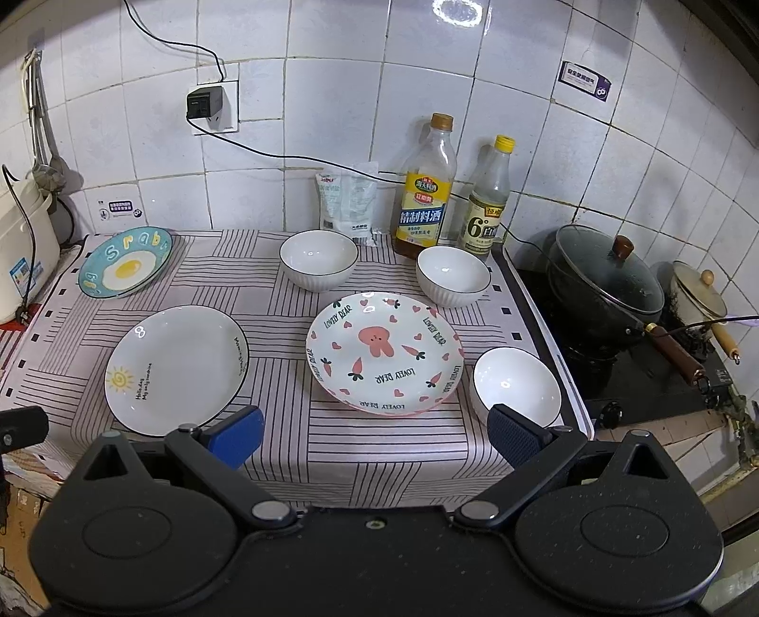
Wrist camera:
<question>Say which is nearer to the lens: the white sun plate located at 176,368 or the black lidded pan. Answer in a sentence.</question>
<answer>The white sun plate is closer to the camera.</answer>
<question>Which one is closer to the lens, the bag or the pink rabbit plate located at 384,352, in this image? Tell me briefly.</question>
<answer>Should be the pink rabbit plate.</answer>
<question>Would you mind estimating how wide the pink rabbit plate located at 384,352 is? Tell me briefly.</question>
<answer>Around 7.9 in across.</answer>
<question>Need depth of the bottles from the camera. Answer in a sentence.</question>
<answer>The bottles sit about 21.0 in away.</answer>
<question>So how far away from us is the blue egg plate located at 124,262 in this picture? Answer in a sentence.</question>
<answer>It's roughly 20.9 in from the lens.</answer>
